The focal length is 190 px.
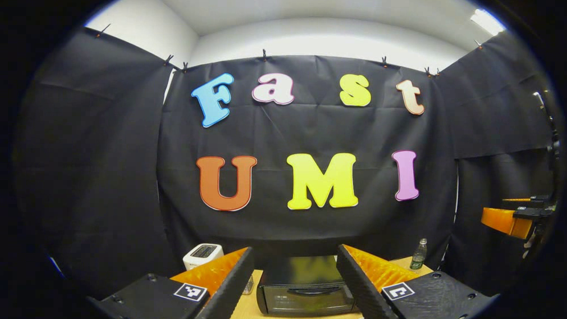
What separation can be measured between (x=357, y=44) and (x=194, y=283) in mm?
1372

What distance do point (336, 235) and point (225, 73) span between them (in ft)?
3.593

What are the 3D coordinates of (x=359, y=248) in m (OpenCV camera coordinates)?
(0.345, 0.465, 0.691)

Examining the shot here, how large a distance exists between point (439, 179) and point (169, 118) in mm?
1507

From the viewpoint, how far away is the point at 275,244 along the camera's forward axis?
716 mm

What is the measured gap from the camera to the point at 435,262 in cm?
64.3

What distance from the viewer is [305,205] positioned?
754 mm

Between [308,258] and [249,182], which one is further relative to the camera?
[249,182]

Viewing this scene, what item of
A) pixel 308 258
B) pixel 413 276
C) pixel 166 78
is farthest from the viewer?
pixel 166 78

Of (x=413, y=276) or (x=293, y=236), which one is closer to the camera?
(x=413, y=276)

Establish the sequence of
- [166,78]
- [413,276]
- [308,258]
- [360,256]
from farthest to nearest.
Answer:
[166,78] → [308,258] → [360,256] → [413,276]

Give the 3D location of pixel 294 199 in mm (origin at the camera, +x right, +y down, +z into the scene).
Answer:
(48, 193, 763)

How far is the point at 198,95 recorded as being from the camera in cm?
86.8

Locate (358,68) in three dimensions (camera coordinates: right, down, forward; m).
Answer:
(0.414, -0.606, 0.855)

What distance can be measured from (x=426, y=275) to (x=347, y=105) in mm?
897

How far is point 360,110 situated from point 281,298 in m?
0.924

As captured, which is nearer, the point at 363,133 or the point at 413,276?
the point at 413,276

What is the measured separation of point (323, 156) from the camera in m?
0.810

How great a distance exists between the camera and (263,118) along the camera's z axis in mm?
835

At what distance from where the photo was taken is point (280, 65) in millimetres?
870

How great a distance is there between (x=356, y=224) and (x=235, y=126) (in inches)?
30.24

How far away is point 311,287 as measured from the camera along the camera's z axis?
33.0cm

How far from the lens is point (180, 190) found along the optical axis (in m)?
0.771
